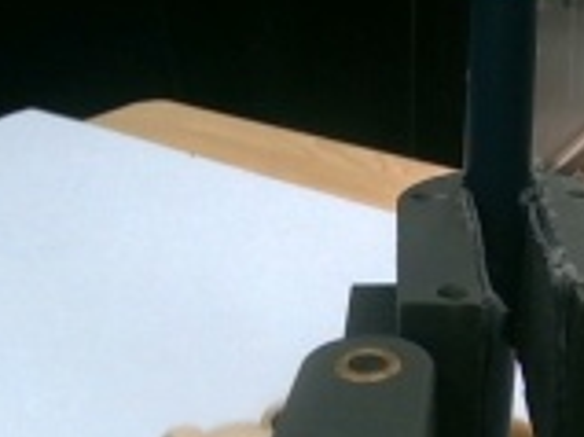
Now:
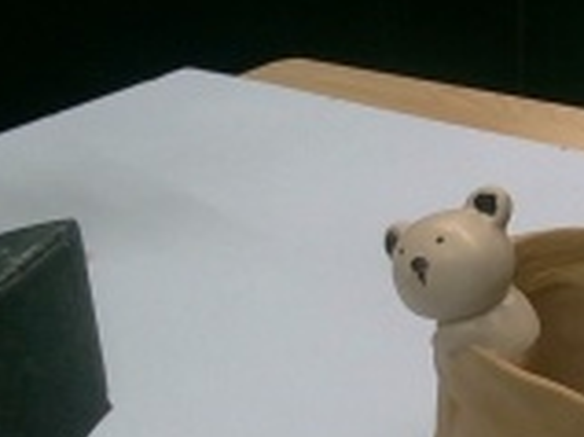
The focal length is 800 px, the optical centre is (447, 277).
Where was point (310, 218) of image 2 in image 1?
[142, 308]
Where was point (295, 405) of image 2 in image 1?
out of view
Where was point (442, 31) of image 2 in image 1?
[332, 63]
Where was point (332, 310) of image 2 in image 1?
out of view
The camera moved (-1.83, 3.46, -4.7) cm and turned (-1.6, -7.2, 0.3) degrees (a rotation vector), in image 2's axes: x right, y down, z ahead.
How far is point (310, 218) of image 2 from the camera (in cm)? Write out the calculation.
Match in image 1: (142, 308)
Lens distortion: small
Corrected for the turn = (142, 308) rotated by (1.6, 7.2, -0.3) degrees = (253, 286)
Disparity in y = 286 - 218 = 68 px
Pixels from centre = 286 - 277 = 9 px
Depth = (focal length · move down - pixels from centre · move ahead) / disparity = (800 · 3.46 - 9 · (-4.7)) / 68 = (2768 - (-42.3)) / 68 = 2810.3 / 68 = 41.3 cm
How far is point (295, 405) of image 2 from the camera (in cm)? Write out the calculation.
Match in image 1: out of view, so can't triangulate
Depth ≈ 28.7 cm
